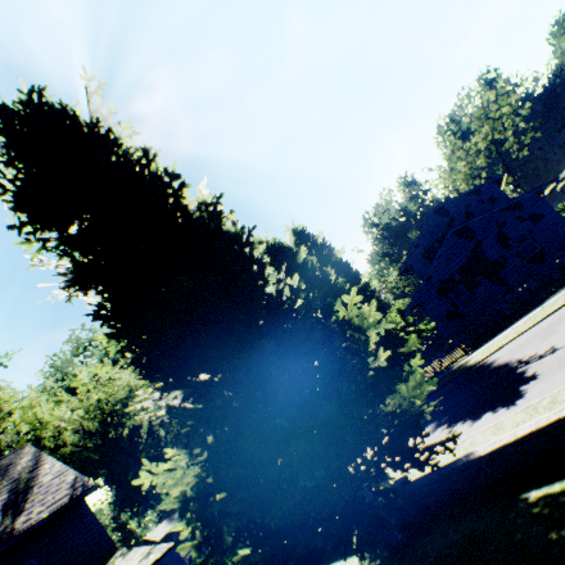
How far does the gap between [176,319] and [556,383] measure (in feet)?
32.7

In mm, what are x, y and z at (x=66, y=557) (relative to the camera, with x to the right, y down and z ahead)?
(-7324, 9444, 13965)

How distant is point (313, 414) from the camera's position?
30.3 ft

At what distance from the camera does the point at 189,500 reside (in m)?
7.78

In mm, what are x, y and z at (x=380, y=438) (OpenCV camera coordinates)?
(2515, 3993, 10007)

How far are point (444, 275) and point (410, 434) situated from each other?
845 inches

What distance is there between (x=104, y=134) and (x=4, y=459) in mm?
16041

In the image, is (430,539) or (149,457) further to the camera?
(149,457)

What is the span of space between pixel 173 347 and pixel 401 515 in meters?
7.03

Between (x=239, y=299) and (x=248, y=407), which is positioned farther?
(x=239, y=299)

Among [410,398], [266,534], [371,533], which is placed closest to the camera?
[371,533]

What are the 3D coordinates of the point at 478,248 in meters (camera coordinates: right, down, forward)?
(13.05, -2.16, 26.54)

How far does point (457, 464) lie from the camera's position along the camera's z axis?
836cm

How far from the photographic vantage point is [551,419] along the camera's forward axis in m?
6.86

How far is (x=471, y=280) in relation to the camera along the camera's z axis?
2678 centimetres

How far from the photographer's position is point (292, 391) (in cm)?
943

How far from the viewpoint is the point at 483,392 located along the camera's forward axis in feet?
48.2

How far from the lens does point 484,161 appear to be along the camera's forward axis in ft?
206

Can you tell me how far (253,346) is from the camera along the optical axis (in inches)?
373

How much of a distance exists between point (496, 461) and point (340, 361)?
12.6 feet

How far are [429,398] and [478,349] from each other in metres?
4.09

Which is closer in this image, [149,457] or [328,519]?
[328,519]

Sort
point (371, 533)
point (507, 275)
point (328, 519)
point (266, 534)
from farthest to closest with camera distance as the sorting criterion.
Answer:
point (507, 275) → point (266, 534) → point (328, 519) → point (371, 533)
